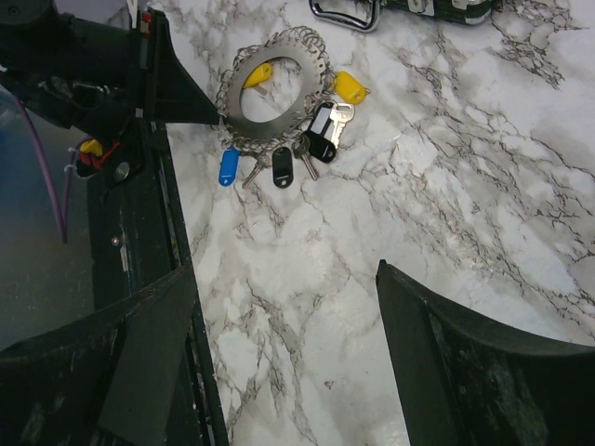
which way does the yellow key located at 263,72 move in the image to get to the blue-capped key located at 228,167, up or down? Answer: down
Gripper fingertips to the black key located at 282,157, straight line: at most 5 inches? Answer yes or no. Answer: no
Should the robot move its gripper left or right to get away from the yellow key located at 263,72? Answer: right
